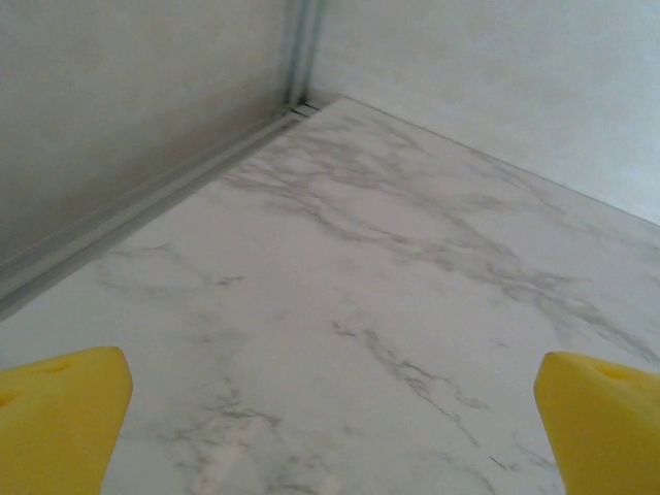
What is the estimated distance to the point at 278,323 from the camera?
23.5 cm

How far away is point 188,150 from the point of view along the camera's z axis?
39.8 cm

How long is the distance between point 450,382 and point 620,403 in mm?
169

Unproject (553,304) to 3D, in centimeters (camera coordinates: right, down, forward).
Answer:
(16.8, 4.4, 29.9)

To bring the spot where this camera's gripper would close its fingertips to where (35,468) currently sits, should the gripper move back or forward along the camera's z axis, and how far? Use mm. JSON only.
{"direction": "back", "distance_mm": 27}

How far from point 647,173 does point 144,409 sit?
49.7cm

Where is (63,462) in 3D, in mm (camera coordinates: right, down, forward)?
(-49, 40, 74)

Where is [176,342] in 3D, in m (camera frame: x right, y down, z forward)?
(-0.080, 0.051, 0.211)

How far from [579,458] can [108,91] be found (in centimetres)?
33.1

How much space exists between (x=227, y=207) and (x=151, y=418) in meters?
0.161

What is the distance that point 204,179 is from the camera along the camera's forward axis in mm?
328

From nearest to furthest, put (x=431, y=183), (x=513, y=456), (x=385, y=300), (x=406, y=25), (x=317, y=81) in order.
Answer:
(x=513, y=456)
(x=385, y=300)
(x=431, y=183)
(x=406, y=25)
(x=317, y=81)

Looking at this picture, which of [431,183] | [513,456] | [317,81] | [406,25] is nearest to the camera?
[513,456]

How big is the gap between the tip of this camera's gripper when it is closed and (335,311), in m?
0.155

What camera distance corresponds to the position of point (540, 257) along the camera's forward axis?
1.122ft

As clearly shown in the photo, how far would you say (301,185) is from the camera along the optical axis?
0.345m

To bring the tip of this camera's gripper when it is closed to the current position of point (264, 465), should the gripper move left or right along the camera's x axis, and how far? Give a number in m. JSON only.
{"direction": "left", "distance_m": 0.029}

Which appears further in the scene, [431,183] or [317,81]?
[317,81]

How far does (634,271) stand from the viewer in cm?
35.7

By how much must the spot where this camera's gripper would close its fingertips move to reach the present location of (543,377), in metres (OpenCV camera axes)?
(0.049, 0.001, -0.003)

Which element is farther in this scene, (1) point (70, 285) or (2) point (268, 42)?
(2) point (268, 42)

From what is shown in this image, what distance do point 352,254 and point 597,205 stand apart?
0.317 m

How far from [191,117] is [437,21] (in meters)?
0.274

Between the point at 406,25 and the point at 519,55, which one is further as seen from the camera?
the point at 406,25

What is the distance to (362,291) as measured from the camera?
0.268 m

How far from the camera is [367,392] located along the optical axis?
214mm

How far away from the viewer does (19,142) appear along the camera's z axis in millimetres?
245
